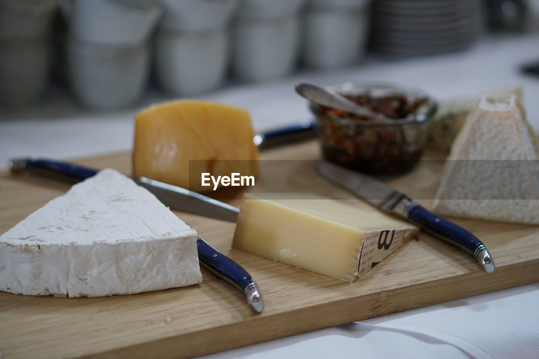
The segment joining the blurred ceramic cup at (107, 74) and the glass bowl at (373, 134) has a length of 32.7 cm.
The distance between the camera and the blurred ceramic cup at (107, 74) comes out to 85.2 cm.
The breadth of the blurred ceramic cup at (107, 74) is about 8.6 cm.
Going straight from the metal spoon at (337, 101) to the orange-yellow cheese piece at (193, 143) covers 12.9 cm.
